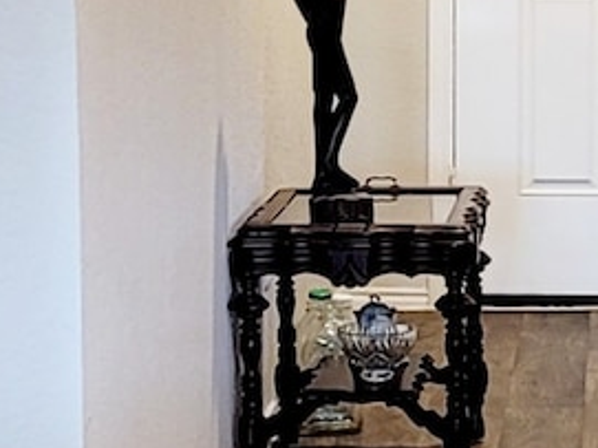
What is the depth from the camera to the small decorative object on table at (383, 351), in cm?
460.2
